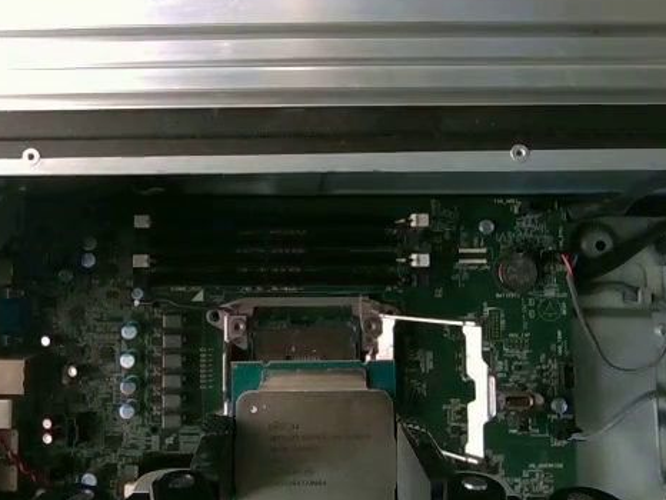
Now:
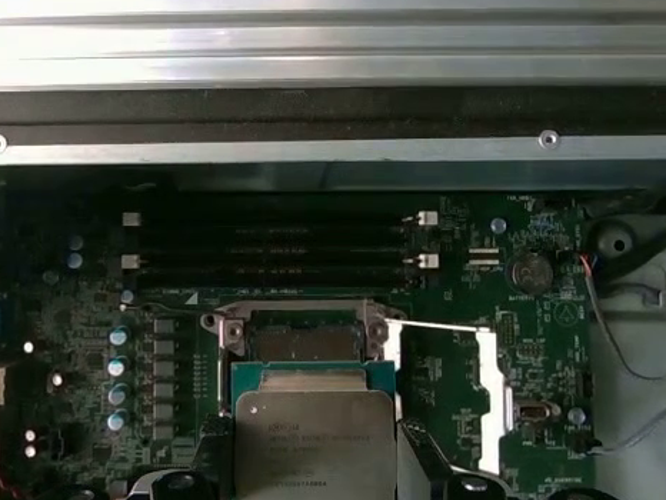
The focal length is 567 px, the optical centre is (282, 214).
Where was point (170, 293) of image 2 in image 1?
[178, 290]
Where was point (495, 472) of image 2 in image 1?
[480, 456]
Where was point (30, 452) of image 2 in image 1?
[47, 439]
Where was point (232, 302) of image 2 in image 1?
[235, 299]
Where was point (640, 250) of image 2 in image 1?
[620, 250]
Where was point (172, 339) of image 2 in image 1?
[179, 333]
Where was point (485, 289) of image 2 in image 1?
[473, 286]
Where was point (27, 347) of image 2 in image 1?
[44, 341]
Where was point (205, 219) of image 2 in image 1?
[210, 220]
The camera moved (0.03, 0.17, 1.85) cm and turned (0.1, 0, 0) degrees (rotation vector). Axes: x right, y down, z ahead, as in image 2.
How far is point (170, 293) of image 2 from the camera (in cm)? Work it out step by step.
Same point in image 1: (178, 290)
Lens distortion: small
Corrected for the turn = (178, 290) rotated by (-0.1, 0, 0) degrees = (178, 291)
Shift in x = 178 - 170 = 8 px, too small to triangulate
Depth by eye ~ 28.6 cm
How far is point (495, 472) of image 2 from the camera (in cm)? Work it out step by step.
Same point in image 1: (480, 456)
Lens distortion: small
Corrected for the turn = (480, 456) rotated by (-0.1, 0, 0) degrees = (480, 457)
Shift in x = 480 - 495 = -15 px
Pixels from centre = 480 - 282 = 198 px
Depth = (focal length * move right - pixels from centre * move ahead) / shift = (567 * 0.03 - 198 * 1.85) / (-15) = (17.01 - 366.3) / (-15) = -349.29 / (-15) = 23.3 cm
